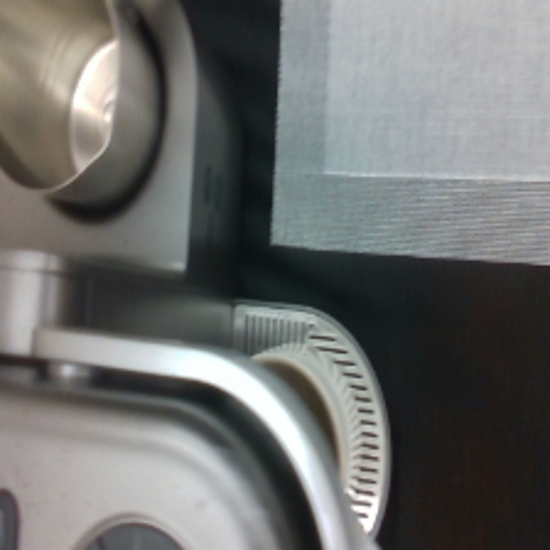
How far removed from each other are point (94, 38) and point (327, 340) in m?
0.222

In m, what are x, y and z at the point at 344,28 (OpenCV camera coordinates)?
(0.050, -0.135, 0.495)

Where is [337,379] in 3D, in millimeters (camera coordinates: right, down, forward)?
(40, 52, 454)

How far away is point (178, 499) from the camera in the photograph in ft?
0.630

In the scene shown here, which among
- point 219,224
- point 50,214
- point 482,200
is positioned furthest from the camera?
point 482,200

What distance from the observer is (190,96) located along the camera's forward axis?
1.225ft

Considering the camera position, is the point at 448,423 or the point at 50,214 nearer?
the point at 50,214

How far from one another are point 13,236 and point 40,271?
166 millimetres

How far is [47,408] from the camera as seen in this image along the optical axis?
0.668 ft

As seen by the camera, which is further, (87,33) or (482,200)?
(482,200)

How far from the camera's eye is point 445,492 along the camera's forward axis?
46.5 centimetres

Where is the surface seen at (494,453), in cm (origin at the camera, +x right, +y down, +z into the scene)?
(15.9, 8.9, 46.0)

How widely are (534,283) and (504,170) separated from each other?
0.061 metres

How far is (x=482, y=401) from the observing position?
46.3 cm

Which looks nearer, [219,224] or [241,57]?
[219,224]

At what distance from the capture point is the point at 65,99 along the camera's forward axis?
16.74 inches

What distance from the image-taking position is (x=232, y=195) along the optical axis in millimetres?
462

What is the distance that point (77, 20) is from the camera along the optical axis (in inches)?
15.94

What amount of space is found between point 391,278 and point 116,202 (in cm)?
21.7

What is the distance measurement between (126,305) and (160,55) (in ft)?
0.424

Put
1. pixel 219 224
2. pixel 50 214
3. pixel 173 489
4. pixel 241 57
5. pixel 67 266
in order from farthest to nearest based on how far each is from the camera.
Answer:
pixel 241 57 > pixel 219 224 > pixel 50 214 > pixel 67 266 > pixel 173 489

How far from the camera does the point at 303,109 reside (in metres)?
0.498

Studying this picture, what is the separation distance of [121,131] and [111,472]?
17.3 centimetres
